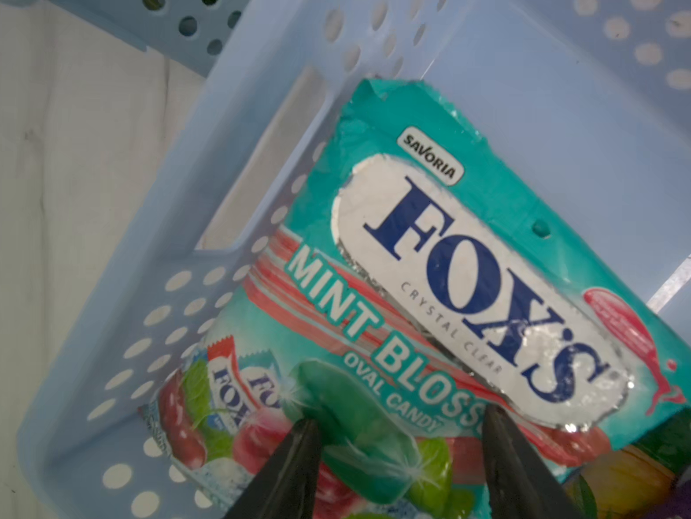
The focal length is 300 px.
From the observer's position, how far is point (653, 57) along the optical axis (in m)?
0.093

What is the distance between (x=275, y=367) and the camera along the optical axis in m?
0.095

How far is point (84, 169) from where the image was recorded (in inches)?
7.65

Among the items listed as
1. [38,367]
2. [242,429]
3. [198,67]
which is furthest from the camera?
[38,367]

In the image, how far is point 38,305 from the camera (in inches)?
8.49

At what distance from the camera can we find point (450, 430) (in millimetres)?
83

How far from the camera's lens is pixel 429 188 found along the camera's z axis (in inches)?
3.27

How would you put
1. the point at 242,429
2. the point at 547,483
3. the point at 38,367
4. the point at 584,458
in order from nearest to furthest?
the point at 547,483
the point at 584,458
the point at 242,429
the point at 38,367

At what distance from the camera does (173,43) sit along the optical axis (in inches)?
4.86

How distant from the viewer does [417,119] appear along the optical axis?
0.087 m

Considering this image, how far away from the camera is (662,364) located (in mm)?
73

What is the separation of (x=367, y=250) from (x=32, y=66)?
23.6 centimetres

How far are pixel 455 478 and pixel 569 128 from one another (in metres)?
0.137

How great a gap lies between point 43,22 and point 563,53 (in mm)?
273

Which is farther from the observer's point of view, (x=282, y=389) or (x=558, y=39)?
(x=558, y=39)

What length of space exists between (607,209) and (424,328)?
10.8 cm

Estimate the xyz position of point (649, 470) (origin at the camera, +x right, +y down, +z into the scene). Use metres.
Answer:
(0.128, 0.083, 0.108)

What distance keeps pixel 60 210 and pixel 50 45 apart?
8.5cm

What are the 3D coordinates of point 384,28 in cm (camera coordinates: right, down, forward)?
(1.3, -6.8, 9.4)

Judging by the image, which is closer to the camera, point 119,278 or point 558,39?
point 119,278

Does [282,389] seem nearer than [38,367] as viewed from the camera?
Yes

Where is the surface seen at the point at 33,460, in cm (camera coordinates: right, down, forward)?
(-9.5, 5.8, 10.5)

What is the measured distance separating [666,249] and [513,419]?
0.361 feet
